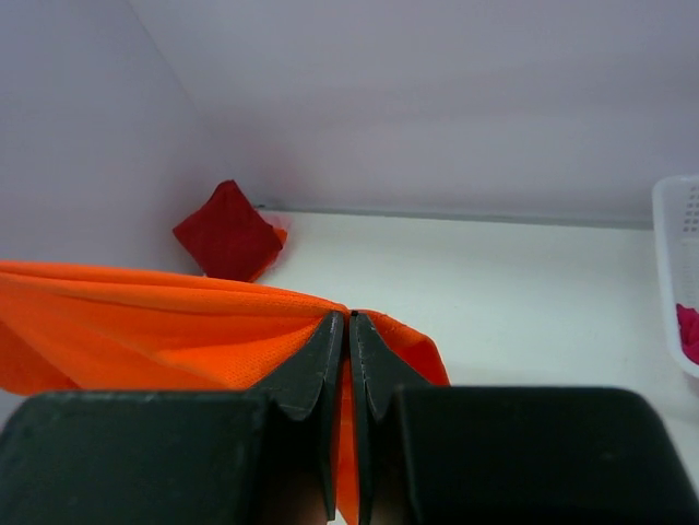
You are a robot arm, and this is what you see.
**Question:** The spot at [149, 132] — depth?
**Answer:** The spot at [149, 132] sits 36.1 inches from the camera.

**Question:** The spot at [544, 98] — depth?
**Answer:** The spot at [544, 98] sits 26.0 inches from the camera.

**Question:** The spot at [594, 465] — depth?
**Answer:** The spot at [594, 465] sits 1.2 inches from the camera.

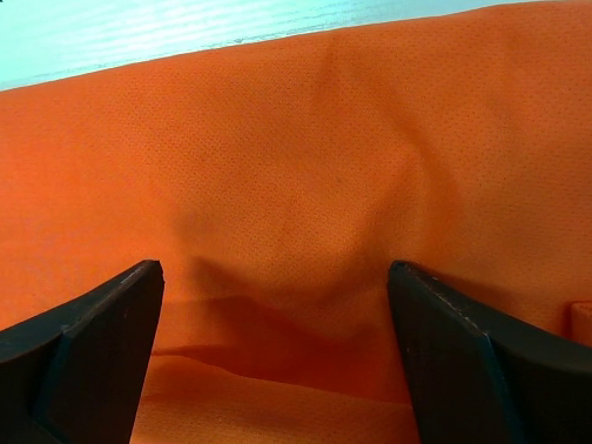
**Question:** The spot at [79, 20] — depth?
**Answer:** The spot at [79, 20] sits 6.3 inches from the camera.

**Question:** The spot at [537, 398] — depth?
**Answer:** The spot at [537, 398] sits 2.6 inches from the camera.

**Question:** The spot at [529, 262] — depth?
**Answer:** The spot at [529, 262] sits 5.2 inches from the camera.

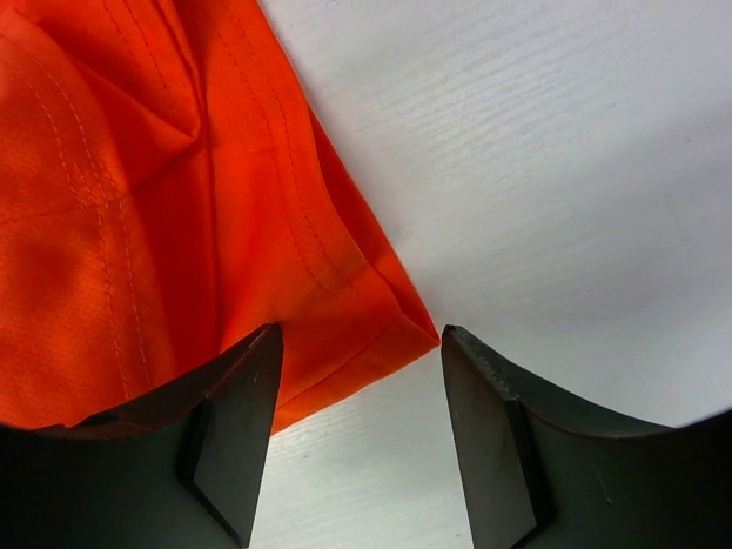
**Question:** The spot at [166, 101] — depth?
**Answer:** The spot at [166, 101] sits 5.6 inches from the camera.

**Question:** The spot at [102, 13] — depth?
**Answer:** The spot at [102, 13] sits 5.2 inches from the camera.

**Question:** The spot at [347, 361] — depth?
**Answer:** The spot at [347, 361] sits 6.3 inches from the camera.

